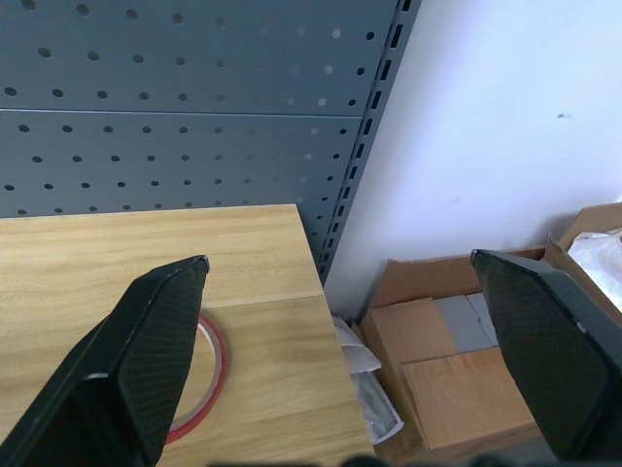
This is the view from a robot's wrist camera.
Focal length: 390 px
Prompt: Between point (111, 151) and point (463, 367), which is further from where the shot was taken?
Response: point (463, 367)

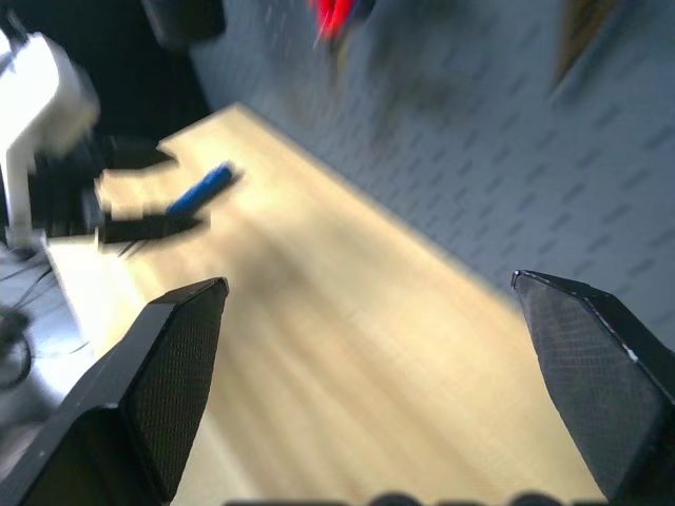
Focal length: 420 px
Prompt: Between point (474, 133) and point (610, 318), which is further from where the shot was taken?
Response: point (474, 133)

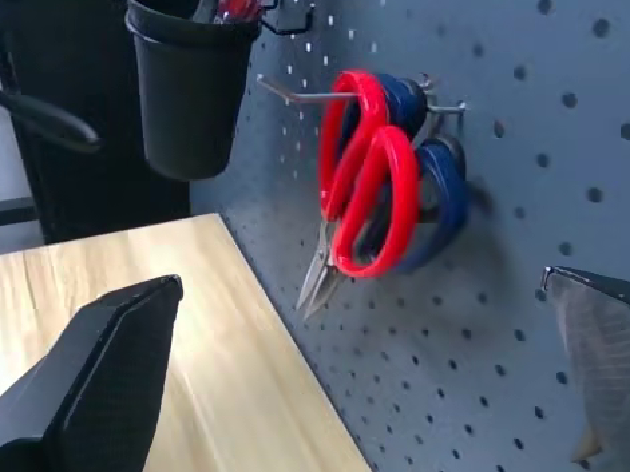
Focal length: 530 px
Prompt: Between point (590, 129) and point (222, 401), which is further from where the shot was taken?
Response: point (222, 401)

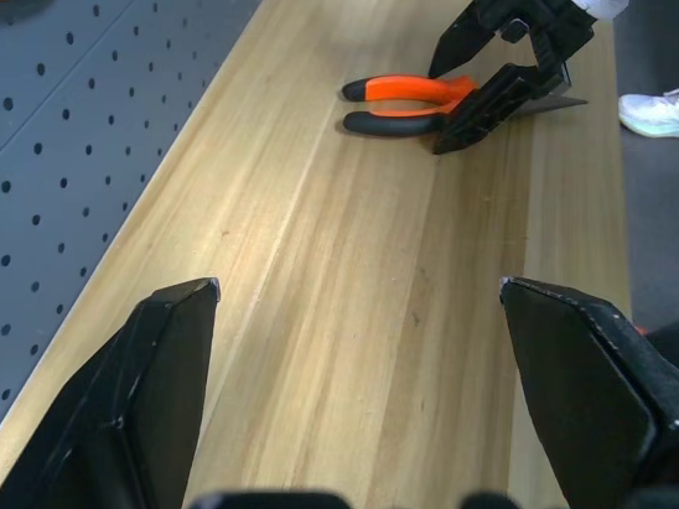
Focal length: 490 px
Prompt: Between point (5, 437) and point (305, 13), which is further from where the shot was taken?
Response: point (305, 13)

